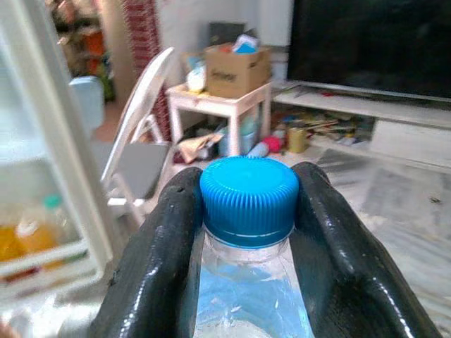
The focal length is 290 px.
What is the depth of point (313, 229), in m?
0.072
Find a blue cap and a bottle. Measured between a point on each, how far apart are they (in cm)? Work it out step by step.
Blue cap: at (249, 193), depth ~ 7.4 cm
Bottle: at (252, 230), depth ~ 7.7 cm
Difference across the image ~ 1.0 cm
Depth difference = 7.7 - 7.4 = 0.3 cm
Total distance = sqrt(difference across the image**2 + depth difference**2) = sqrt(1.0**2 + 0.3**2) = 1.0 cm
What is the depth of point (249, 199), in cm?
7.4
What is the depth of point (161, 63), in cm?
74.0
